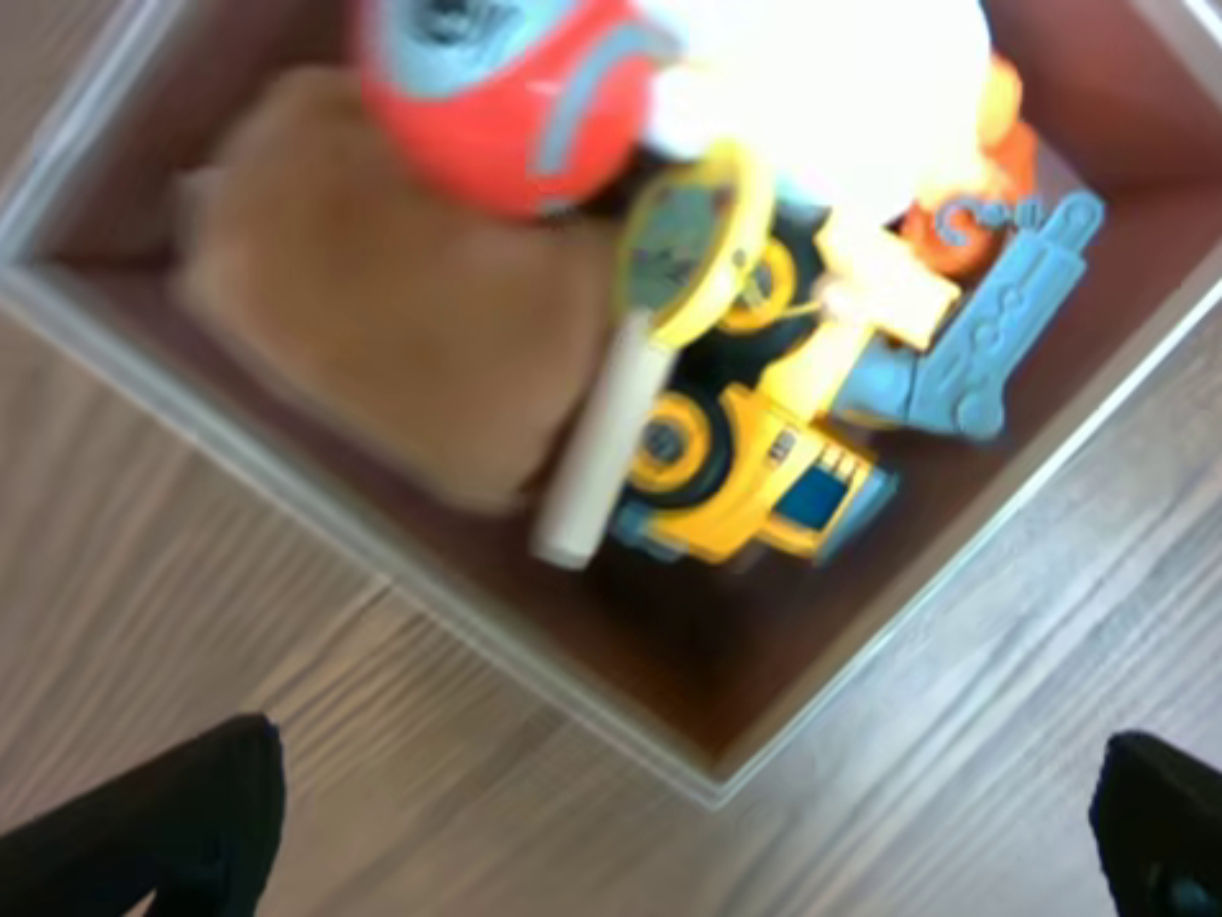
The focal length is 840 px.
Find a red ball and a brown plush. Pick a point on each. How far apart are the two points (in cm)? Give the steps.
Red ball: at (503, 78), depth ≈ 15.2 cm
Brown plush: at (413, 311), depth ≈ 17.6 cm
Offset across the image ≈ 4.6 cm
Depth offset = 17.6 - 15.2 = 2.4 cm
Distance = sqrt(offset across the image^2 + depth offset^2) = sqrt(4.6^2 + 2.4^2) = 5.2 cm
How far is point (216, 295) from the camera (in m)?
0.171
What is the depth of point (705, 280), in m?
0.178
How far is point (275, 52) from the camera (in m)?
0.185
